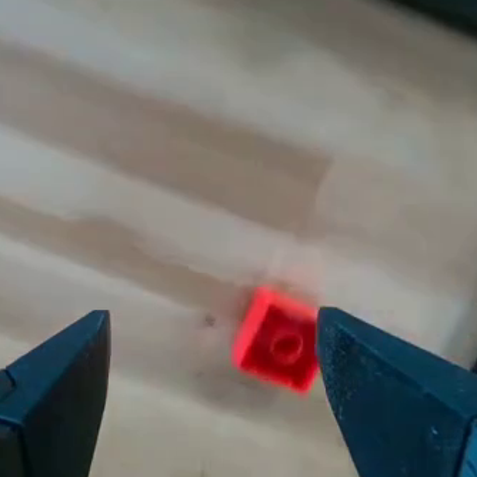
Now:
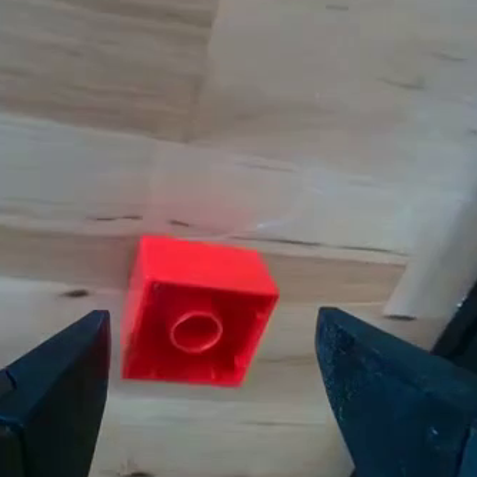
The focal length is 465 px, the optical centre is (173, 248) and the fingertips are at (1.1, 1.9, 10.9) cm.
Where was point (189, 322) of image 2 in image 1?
[282, 340]
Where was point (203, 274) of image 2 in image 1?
[299, 308]
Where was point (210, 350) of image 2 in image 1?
[294, 363]
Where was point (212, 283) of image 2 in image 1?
[300, 315]
